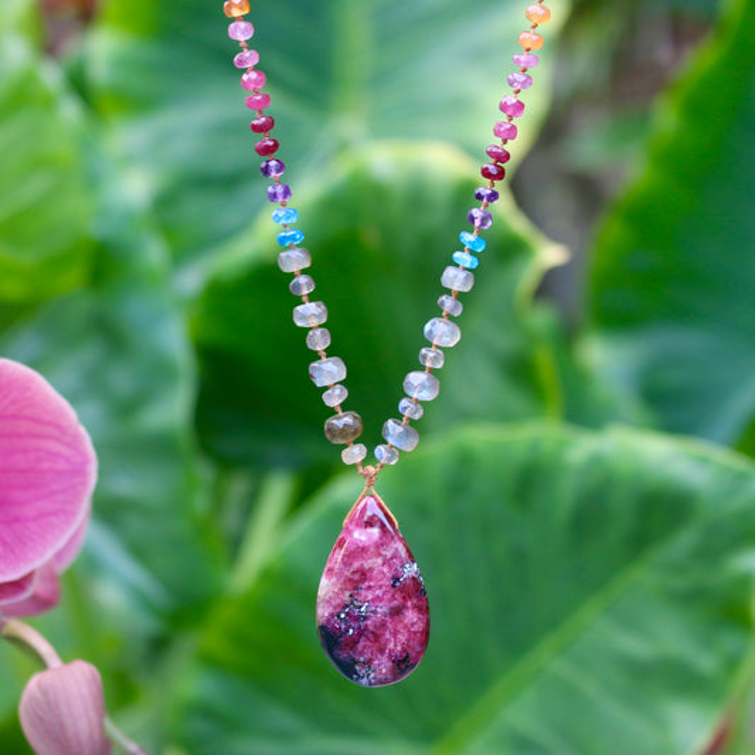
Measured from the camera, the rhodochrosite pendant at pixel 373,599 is 32.9 cm away.
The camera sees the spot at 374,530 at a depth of 33.3 cm.
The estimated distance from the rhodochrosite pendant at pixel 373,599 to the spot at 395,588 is 0.6 cm.
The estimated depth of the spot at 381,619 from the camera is 32.8 cm.
